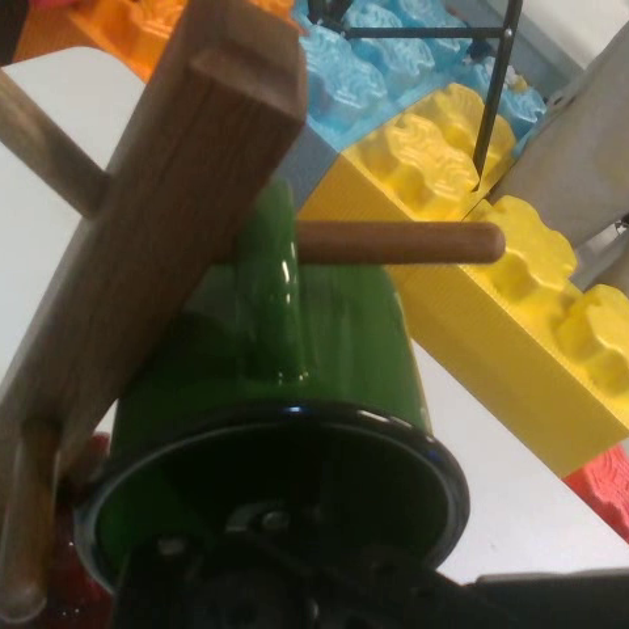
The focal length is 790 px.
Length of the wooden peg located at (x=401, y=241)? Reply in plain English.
Estimated 44 millimeters.
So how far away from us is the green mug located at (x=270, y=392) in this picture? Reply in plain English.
Roughly 160 millimeters from the viewpoint.
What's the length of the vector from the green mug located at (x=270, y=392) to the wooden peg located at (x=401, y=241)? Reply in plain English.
It's about 42 millimeters.
